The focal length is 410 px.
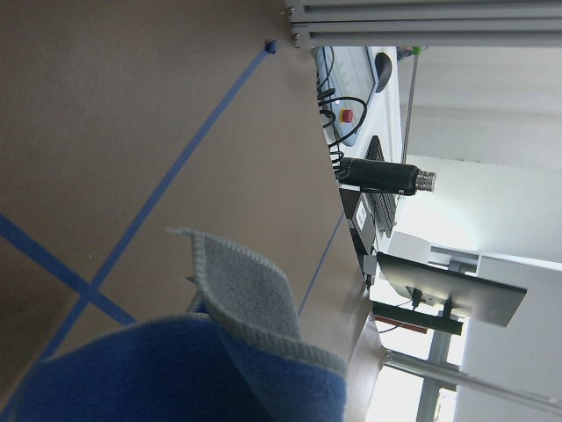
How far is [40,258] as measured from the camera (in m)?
0.281

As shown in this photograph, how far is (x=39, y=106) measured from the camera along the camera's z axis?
26.2 centimetres

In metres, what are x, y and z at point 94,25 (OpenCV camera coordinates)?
(-0.130, -0.130, 0.283)

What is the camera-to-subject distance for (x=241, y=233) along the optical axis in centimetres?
49.7

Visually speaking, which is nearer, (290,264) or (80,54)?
(80,54)

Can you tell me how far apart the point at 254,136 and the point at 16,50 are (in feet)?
0.893

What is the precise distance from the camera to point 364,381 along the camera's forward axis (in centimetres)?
123.0

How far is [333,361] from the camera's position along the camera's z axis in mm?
170

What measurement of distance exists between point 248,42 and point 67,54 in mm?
213

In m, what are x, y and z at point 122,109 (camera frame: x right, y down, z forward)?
(-0.124, -0.081, 0.317)

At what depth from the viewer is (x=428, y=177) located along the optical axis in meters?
0.962

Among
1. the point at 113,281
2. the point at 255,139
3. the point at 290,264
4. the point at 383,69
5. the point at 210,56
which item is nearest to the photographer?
the point at 113,281

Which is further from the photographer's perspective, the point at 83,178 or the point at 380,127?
the point at 380,127

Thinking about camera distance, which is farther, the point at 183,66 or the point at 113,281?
the point at 183,66

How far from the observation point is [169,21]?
0.341m

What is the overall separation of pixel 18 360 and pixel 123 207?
0.428 feet

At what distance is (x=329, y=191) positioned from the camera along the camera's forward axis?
72.6 cm

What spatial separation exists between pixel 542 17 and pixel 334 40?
0.212 m

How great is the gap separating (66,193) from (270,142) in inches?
11.04

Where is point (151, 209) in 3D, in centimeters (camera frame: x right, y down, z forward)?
(-11.6, -0.3, 36.3)

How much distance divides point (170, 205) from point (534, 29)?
0.380 m

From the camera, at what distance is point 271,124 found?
0.514 metres

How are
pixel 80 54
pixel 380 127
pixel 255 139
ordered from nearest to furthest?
pixel 80 54 < pixel 255 139 < pixel 380 127
